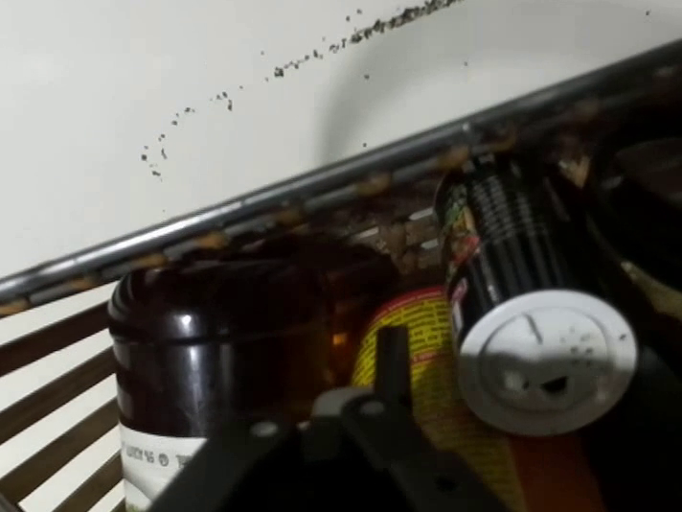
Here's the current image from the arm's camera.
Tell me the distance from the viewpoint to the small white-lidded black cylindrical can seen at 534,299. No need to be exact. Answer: 6 inches
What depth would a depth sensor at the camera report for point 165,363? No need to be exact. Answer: 8 inches
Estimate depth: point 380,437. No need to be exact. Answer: 4 inches
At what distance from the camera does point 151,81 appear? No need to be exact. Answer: 9 inches
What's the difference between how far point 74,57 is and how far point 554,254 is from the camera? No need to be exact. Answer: 3 inches
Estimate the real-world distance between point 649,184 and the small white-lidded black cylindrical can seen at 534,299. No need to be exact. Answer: 5 inches
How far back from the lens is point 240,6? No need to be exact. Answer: 9 inches
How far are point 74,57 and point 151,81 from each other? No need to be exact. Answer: 1 inch
